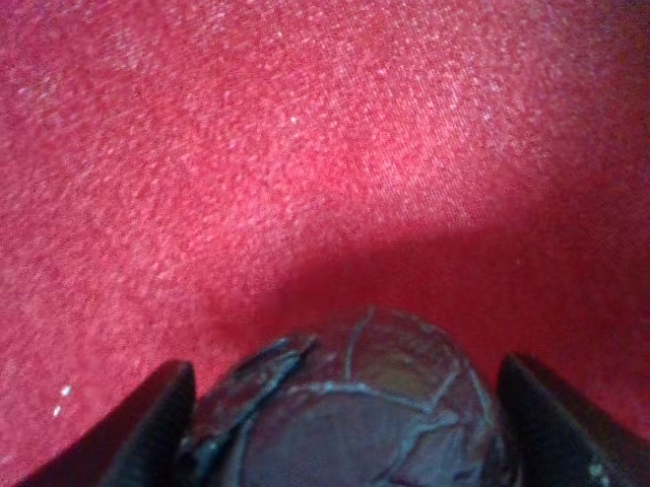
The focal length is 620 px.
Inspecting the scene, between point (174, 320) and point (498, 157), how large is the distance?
92mm

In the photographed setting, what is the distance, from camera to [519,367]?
0.108 metres

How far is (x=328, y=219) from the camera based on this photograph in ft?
0.507

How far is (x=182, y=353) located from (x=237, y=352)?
1.4cm

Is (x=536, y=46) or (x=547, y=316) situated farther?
(x=547, y=316)

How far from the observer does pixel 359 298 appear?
0.534 feet

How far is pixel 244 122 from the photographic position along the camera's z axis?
0.147 meters

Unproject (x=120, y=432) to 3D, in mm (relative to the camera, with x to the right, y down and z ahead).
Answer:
(-28, 26, 85)

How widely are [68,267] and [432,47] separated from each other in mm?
103

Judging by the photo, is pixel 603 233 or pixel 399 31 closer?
pixel 399 31

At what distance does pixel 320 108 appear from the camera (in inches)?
5.76

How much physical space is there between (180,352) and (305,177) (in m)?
0.058

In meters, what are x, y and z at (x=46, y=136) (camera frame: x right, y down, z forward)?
(-0.065, -0.024, 0.146)

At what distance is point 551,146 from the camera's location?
0.154 m

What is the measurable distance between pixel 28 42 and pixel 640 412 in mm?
187

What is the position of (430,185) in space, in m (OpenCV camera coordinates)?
(0.026, -0.014, 0.153)

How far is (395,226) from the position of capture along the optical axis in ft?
0.514

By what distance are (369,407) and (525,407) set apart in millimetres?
33

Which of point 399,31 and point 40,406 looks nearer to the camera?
point 399,31

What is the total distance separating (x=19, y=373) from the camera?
0.165 meters

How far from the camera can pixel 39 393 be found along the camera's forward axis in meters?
0.167
